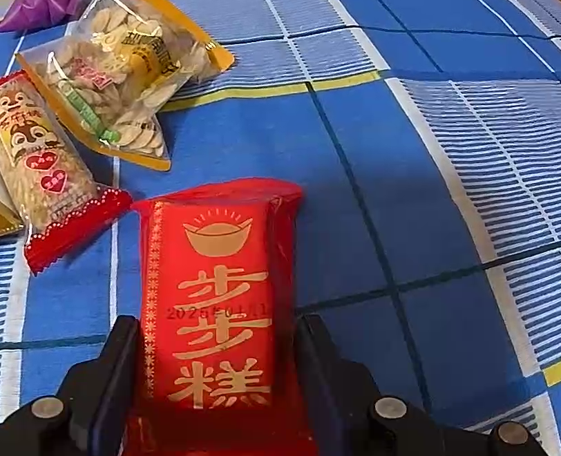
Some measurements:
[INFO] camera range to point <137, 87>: 0.175 meters
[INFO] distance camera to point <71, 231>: 0.141 meters
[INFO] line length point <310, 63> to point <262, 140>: 0.067 meters
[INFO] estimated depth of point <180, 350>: 0.100 meters
